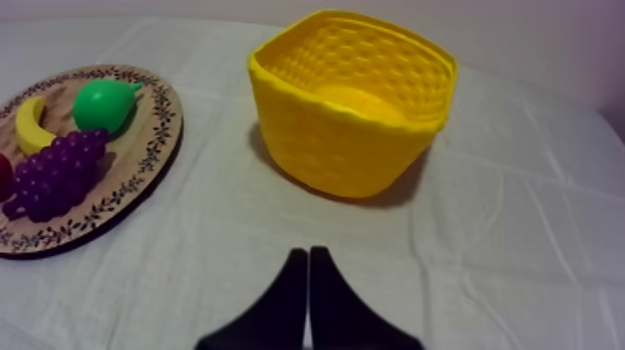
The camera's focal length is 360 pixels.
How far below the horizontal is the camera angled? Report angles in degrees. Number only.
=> 46
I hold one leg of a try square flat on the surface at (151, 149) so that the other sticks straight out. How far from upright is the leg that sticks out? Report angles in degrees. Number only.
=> 9
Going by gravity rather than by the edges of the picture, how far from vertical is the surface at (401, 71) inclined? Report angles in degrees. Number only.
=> 7
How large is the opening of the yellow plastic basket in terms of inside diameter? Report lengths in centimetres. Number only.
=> 21.6
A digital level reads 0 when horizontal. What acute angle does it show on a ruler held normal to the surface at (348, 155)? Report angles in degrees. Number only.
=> 6
